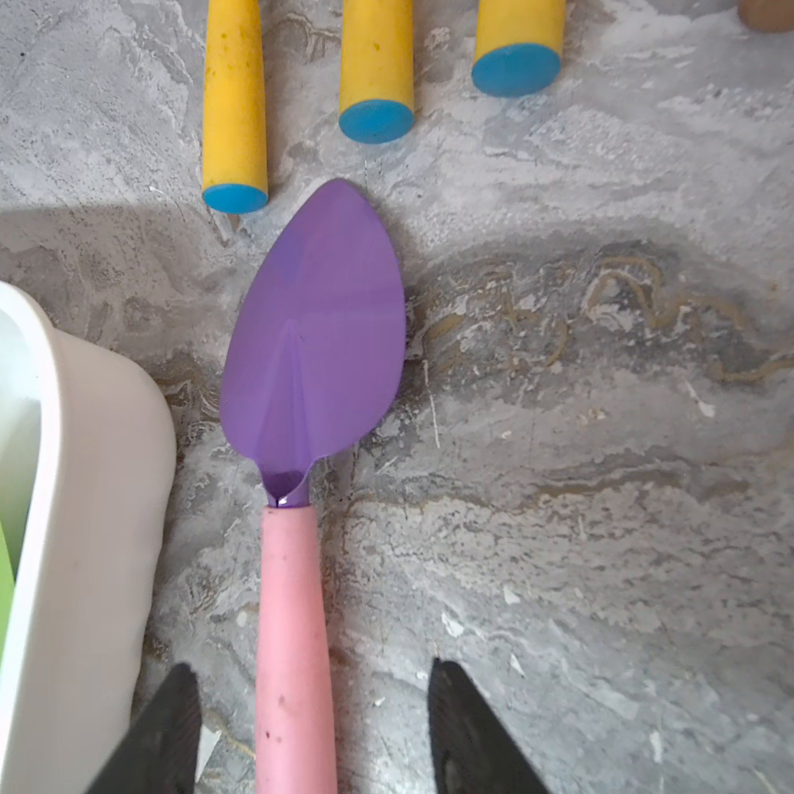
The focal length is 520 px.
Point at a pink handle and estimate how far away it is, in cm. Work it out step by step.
Pixel: (295, 773)
Opposite edges: (257, 688), (331, 687)
Size in pixels = sqrt((331 - 257)^2 + (688 - 687)^2) = 74 px
Physical size: about 2.2 cm
Depth = focal length * physical size / size in pixels = 520 * 2.2 / 74 = 15.5 cm
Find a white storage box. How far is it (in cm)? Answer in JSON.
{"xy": [62, 410], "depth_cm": 14.3}
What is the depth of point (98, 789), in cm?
6.6
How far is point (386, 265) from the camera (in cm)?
16.9
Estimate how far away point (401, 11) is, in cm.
16.9
